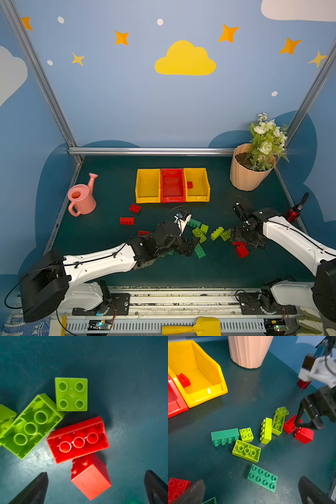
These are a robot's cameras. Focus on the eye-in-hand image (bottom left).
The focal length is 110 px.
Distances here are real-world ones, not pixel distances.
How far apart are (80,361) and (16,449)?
0.115m

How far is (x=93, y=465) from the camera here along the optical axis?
0.118m

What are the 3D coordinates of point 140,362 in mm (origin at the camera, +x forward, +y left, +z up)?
(125, -68, 65)

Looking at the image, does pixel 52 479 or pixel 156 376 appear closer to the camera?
pixel 156 376

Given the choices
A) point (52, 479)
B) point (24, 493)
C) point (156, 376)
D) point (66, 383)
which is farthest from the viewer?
point (52, 479)

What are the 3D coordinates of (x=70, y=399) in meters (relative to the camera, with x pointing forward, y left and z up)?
(0.114, 0.014, 0.020)

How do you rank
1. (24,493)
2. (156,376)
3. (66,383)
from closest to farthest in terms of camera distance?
(24,493)
(66,383)
(156,376)

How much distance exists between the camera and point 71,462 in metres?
0.153

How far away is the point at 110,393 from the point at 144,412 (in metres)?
0.055

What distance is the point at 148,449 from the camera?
0.154m

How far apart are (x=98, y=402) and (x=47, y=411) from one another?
0.061 meters

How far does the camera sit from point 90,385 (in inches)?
5.08

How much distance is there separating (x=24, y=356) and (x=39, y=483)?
11.8 cm

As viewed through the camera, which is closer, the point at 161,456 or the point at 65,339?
the point at 65,339

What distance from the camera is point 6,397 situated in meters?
0.129

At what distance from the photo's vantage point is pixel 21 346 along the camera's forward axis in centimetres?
11.7

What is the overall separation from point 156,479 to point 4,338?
18.4 cm

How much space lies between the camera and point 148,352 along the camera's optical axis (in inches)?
4.82

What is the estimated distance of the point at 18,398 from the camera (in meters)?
0.129

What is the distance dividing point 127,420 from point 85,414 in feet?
0.190

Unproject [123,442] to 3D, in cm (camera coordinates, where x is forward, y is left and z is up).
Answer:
(14.9, -5.7, -2.9)

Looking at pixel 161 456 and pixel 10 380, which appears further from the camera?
pixel 161 456

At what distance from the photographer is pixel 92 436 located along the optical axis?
0.121 m
